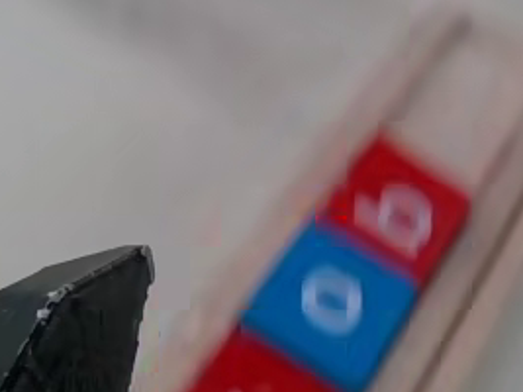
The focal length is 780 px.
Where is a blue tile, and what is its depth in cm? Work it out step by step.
Pixel: (332, 304)
Edge pixels: (274, 269), (390, 346)
Size in the image = √((390 - 274)² + (346 - 269)²) = 139 px
True size ≈ 3.2 cm
Distance = focal length · true size / size in the image = 780 · 3.2 / 139 = 18.0 cm
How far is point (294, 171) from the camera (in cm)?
20.2
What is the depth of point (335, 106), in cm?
21.5
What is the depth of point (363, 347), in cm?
17.7
